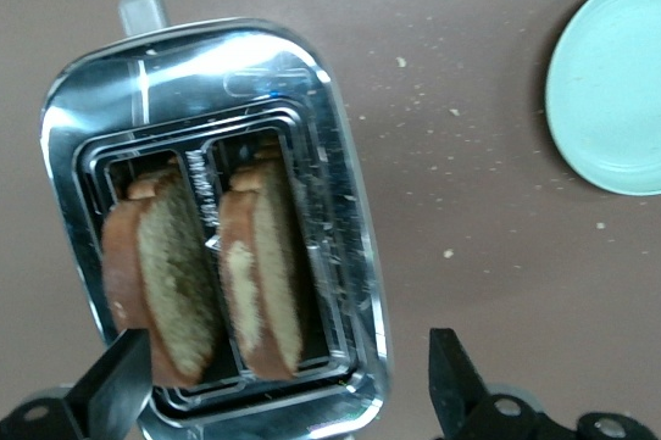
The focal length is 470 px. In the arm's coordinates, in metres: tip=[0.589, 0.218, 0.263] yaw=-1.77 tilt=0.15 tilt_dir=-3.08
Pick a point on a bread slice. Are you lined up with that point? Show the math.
Bread slice: pixel (159, 288)
Where the gripper would land: (294, 236)
Gap right in the picture ~ -0.064 m
Gap up in the picture ~ -0.011 m
Picture right, in the arm's axes = (cos(yaw), sin(yaw)) = (cos(-1.77), sin(-1.77)) = (-0.198, -0.980)
Picture up, in the arm's axes = (-sin(yaw), cos(yaw)) = (0.980, -0.198)
Move = gap right * picture right + gap up * picture up = -0.064 * (-0.198, -0.980) + (-0.011) * (0.980, -0.198) = (0.002, 0.065) m
Goal = tip + move = (0.589, 0.218) + (0.002, 0.065) = (0.591, 0.283) m
Distance to move = sqrt(0.002**2 + 0.065**2) = 0.065 m
Lined up (within 0.02 m)? 0.065 >= 0.02, so no
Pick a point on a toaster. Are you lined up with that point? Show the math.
Toaster: pixel (196, 94)
Where the gripper would land: (294, 236)
Gap right in the picture ~ -0.044 m
Gap up in the picture ~ 0.078 m
Picture right, in the arm's axes = (cos(yaw), sin(yaw)) = (cos(-1.77), sin(-1.77)) = (-0.198, -0.980)
Picture up, in the arm's axes = (-sin(yaw), cos(yaw)) = (0.980, -0.198)
Move = gap right * picture right + gap up * picture up = -0.044 * (-0.198, -0.980) + 0.078 * (0.980, -0.198) = (0.085, 0.028) m
Goal = tip + move = (0.589, 0.218) + (0.085, 0.028) = (0.674, 0.246) m
Distance to move = sqrt(0.085**2 + 0.028**2) = 0.089 m
Lined up (within 0.02 m)? 0.089 >= 0.02, so no
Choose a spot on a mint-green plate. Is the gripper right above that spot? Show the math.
Mint-green plate: pixel (627, 76)
Where the gripper would land: (294, 236)
Gap right in the picture ~ 0.296 m
Gap up in the picture ~ 0.069 m
Picture right, in the arm's axes = (cos(yaw), sin(yaw)) = (cos(-1.77), sin(-1.77)) = (-0.198, -0.980)
Picture up, in the arm's axes = (-sin(yaw), cos(yaw)) = (0.980, -0.198)
Move = gap right * picture right + gap up * picture up = 0.296 * (-0.198, -0.980) + 0.069 * (0.980, -0.198) = (0.009, -0.304) m
Goal = tip + move = (0.589, 0.218) + (0.009, -0.304) = (0.598, -0.086) m
Distance to move = sqrt(0.009**2 + (-0.304)**2) = 0.304 m
Lined up (within 0.02 m)? 0.304 >= 0.02, so no
